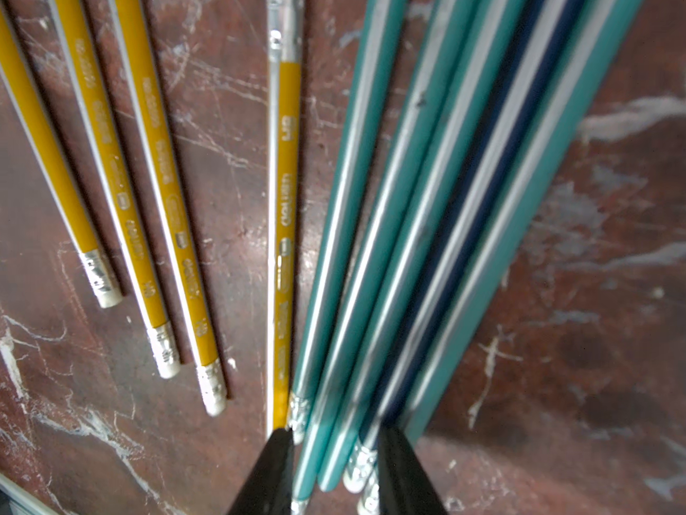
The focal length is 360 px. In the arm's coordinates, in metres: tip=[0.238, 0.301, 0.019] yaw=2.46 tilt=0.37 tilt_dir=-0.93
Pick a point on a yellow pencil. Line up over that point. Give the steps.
Yellow pencil: pixel (55, 169)
Going straight down, the gripper lands at: (347, 419)
Offset right in the picture ≈ -0.095 m
Offset up in the picture ≈ 0.060 m
Picture right, in the arm's axes = (cos(yaw), sin(yaw)) = (cos(2.46), sin(2.46)) = (-0.777, 0.630)
Picture up, in the arm's axes = (-sin(yaw), cos(yaw)) = (-0.630, -0.777)
Move = offset right · picture right + offset up · picture up = -0.095 · (-0.777, 0.630) + 0.060 · (-0.630, -0.777) = (0.036, -0.106) m
Target = tip + move = (0.238, 0.301) + (0.036, -0.106) = (0.274, 0.195) m
Length of the move = √(0.036² + (-0.106)²) = 0.112 m
Lined up already (within 0.02 m)? 0.112 ≥ 0.02, so no
